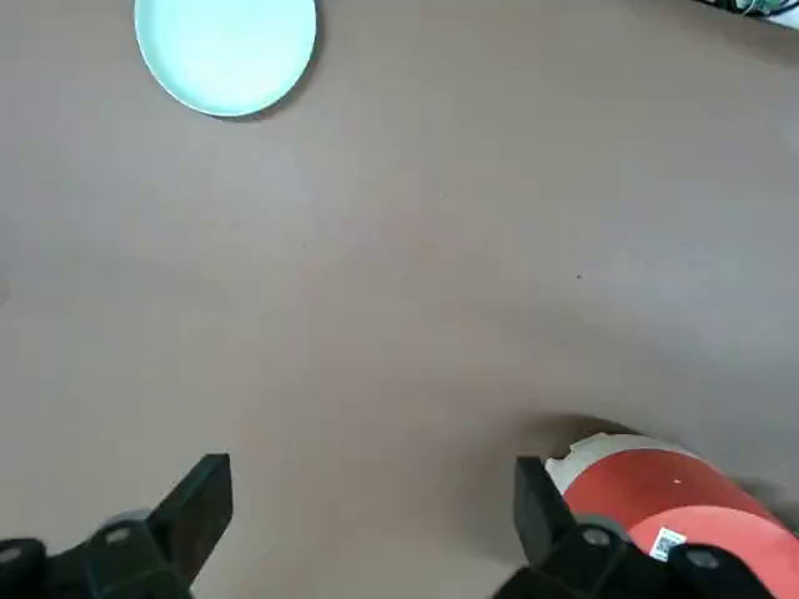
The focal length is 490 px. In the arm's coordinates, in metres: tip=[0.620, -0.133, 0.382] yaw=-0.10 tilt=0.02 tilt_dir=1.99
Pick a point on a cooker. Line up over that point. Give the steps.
Cooker: pixel (649, 501)
Going straight down, the gripper lands at: (404, 314)
Error right in the image ~ 0.202 m
Error up in the image ~ -0.132 m
Image right, in the arm's axes = (cos(yaw), sin(yaw)) = (cos(-0.10), sin(-0.10)) = (0.995, -0.100)
Image up, in the arm's axes = (-sin(yaw), cos(yaw)) = (0.100, 0.995)
Move = error right * image right + error up * image up = 0.202 * (0.995, -0.100) + (-0.132) * (0.100, 0.995) = (0.188, -0.152) m
Goal = tip + move = (0.620, -0.133) + (0.188, -0.152) = (0.808, -0.285) m
Length of the move = sqrt(0.188**2 + (-0.152)**2) = 0.242 m
Already lined up (within 0.02 m)? 0.242 >= 0.02, so no
